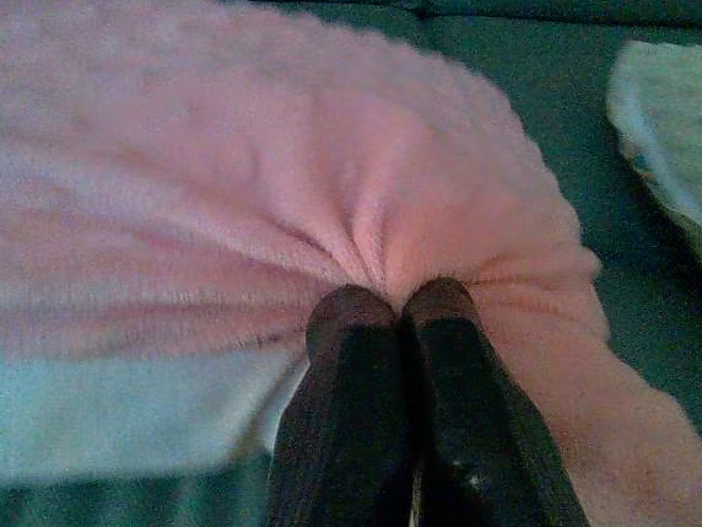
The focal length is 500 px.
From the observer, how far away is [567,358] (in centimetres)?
10.1

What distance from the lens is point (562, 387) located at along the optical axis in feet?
0.312

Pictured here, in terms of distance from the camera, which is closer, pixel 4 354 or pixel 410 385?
pixel 410 385

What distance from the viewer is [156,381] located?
105mm

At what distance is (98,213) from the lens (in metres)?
0.109

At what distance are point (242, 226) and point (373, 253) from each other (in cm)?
3.0

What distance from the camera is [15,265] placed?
103 millimetres

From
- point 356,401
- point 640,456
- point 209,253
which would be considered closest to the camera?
point 356,401

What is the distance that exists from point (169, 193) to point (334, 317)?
2.12 inches

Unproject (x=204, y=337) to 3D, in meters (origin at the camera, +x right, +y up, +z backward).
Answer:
(-0.029, -0.015, -0.099)

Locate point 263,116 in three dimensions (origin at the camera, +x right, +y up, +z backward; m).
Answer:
(-0.023, 0.038, -0.129)

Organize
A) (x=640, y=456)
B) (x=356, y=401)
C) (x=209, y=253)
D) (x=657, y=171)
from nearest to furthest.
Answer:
(x=356, y=401) → (x=640, y=456) → (x=209, y=253) → (x=657, y=171)

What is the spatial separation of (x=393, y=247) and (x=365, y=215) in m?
0.011

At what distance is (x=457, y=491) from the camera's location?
5.7cm

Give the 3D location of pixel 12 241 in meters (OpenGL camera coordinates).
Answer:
(-0.072, 0.005, -0.105)

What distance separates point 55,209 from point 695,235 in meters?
0.228

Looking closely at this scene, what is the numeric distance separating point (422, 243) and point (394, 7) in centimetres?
44.0

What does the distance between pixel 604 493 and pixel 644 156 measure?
20.7 centimetres

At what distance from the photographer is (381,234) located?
99 mm

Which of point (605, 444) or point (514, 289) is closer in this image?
point (605, 444)

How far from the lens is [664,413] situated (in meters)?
0.090

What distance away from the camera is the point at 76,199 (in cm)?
11.2
